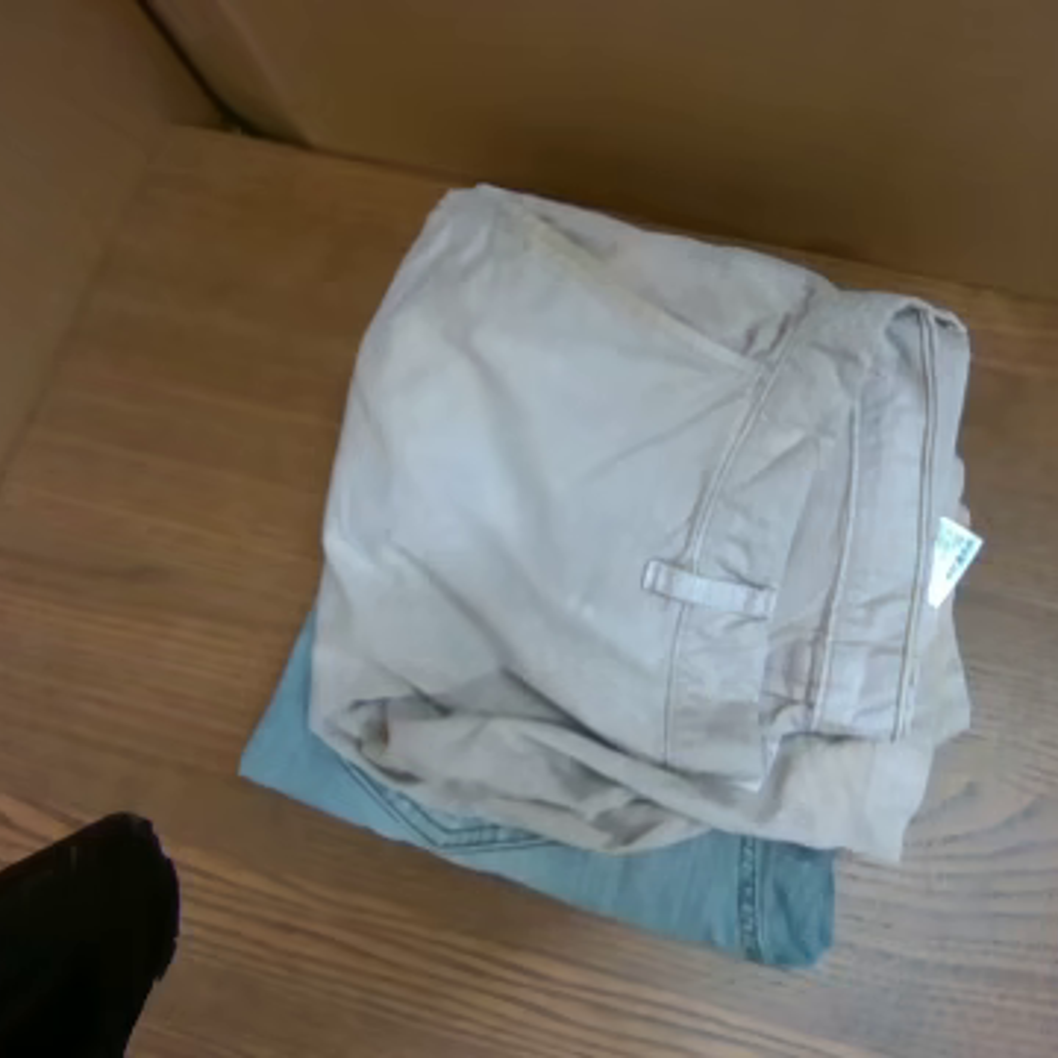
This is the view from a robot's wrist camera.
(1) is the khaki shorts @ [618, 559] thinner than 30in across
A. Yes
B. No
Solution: A
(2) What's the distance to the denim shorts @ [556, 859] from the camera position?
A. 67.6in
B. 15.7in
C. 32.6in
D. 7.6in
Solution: B
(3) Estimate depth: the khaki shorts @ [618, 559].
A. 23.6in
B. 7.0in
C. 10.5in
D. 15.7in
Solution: D
